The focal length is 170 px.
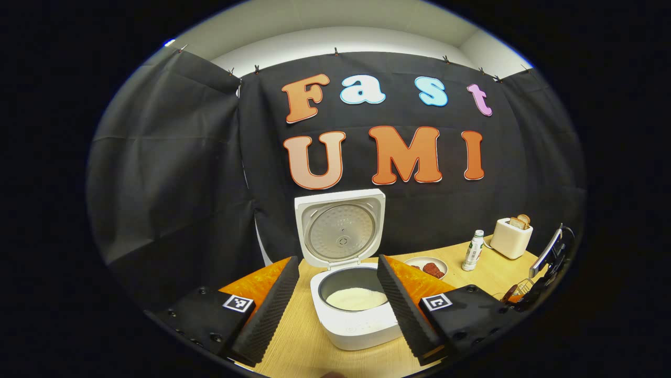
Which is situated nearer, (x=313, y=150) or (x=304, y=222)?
(x=304, y=222)

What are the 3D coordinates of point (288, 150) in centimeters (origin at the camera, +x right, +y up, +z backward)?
(-25.6, 25.7, -87.6)

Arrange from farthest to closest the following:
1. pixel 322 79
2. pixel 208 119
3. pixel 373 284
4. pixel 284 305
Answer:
pixel 322 79, pixel 208 119, pixel 373 284, pixel 284 305

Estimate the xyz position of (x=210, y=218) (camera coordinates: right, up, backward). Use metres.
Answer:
(-0.587, -0.143, -0.624)

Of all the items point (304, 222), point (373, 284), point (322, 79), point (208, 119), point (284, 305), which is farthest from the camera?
point (322, 79)

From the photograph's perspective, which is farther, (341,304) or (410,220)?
(410,220)

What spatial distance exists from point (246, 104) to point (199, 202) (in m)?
0.751

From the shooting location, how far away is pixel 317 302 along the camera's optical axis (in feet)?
1.096

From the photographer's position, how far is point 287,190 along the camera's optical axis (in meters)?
0.938

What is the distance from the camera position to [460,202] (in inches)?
27.26

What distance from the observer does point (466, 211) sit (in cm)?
68.7

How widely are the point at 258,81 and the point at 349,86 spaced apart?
25.00 inches

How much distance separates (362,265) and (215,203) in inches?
28.79

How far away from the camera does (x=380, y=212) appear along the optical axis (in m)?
0.455

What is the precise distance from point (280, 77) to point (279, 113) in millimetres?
313

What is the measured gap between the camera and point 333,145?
0.809 m

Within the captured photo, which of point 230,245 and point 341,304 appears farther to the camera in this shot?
point 230,245

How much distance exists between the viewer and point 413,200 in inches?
29.66

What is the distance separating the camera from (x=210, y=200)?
641mm

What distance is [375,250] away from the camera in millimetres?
504

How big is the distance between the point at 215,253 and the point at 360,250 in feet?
2.229

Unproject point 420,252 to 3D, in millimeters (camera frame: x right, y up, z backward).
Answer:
(442, -361, -735)

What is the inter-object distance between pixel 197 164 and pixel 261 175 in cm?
42.1
